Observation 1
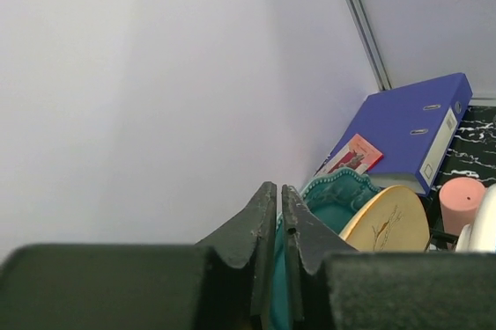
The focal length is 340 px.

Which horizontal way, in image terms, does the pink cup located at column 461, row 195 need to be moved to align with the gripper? left
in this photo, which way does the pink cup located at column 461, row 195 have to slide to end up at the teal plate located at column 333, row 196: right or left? left
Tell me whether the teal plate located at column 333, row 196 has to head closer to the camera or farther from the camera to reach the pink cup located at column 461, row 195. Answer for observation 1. farther
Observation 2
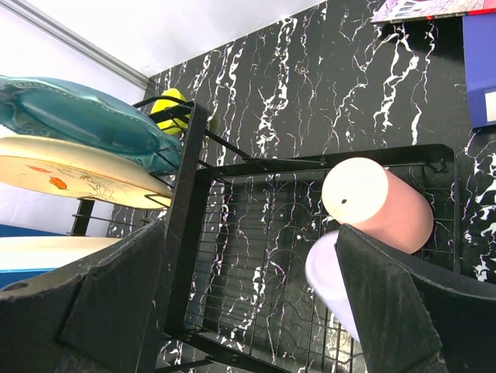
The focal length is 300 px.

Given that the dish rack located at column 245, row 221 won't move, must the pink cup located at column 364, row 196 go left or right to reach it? left
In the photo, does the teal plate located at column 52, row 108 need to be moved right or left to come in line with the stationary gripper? right
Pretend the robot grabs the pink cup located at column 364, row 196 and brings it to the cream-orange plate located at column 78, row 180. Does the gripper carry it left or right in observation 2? left
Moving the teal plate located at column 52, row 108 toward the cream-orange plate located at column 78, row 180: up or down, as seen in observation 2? down
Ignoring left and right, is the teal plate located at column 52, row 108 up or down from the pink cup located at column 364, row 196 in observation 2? up
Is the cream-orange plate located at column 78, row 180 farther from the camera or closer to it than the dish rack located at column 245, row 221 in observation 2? closer
